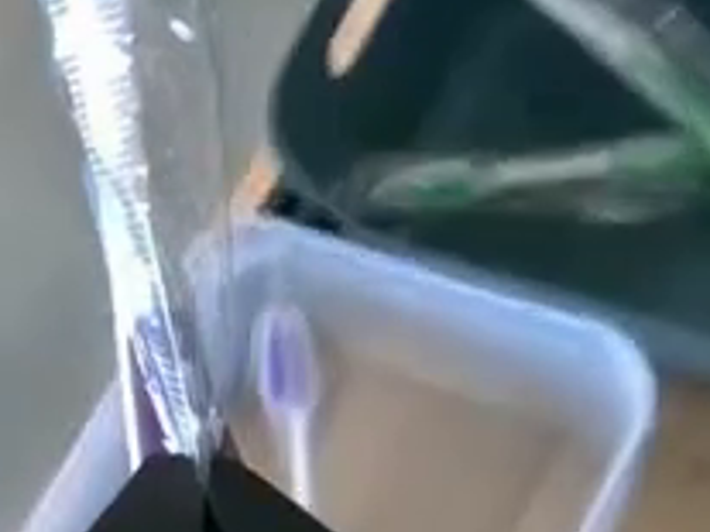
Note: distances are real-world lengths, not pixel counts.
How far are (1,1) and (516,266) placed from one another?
167.8cm

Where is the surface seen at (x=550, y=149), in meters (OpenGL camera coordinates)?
(0.057, 0.035, -0.368)

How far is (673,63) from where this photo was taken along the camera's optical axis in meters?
0.339

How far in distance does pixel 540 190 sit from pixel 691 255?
4.4 centimetres

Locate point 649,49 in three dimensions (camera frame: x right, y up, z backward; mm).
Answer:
(79, 60, -341)

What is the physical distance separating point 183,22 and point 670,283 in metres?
0.255

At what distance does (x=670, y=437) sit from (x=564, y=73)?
4.80 inches

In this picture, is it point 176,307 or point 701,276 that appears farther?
point 701,276

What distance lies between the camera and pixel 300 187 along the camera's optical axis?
0.981ft

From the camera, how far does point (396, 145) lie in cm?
35.9

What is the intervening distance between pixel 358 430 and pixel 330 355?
26mm

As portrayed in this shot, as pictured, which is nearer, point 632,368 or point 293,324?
point 632,368

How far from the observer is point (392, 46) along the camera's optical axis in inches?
13.96

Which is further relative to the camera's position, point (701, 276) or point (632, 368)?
point (701, 276)

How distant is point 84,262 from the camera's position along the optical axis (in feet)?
4.971

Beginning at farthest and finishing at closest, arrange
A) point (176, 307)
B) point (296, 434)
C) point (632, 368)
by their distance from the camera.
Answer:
point (296, 434), point (632, 368), point (176, 307)

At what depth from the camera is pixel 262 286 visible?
0.324 meters

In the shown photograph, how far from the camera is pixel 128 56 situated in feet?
0.336

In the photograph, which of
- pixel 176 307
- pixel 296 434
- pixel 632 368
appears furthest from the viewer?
pixel 296 434

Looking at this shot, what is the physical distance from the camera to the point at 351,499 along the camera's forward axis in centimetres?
33.2

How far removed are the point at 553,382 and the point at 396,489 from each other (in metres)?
0.060

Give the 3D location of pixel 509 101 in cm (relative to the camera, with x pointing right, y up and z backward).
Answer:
(4.6, 5.2, -38.2)

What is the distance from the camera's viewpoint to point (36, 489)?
135.6 cm
